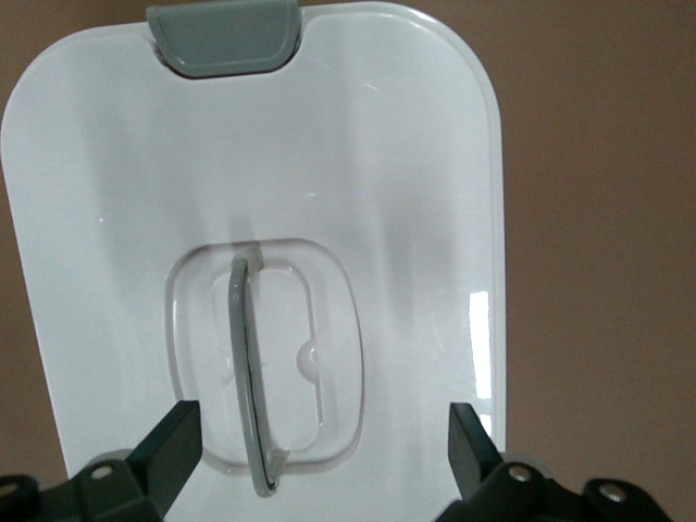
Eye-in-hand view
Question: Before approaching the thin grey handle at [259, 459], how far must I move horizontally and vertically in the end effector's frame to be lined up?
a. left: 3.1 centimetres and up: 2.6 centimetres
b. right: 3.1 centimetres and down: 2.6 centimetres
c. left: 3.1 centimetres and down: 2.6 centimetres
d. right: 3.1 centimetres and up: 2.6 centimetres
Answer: c

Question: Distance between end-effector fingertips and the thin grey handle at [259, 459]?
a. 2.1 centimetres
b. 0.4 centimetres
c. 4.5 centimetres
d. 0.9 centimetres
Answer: c

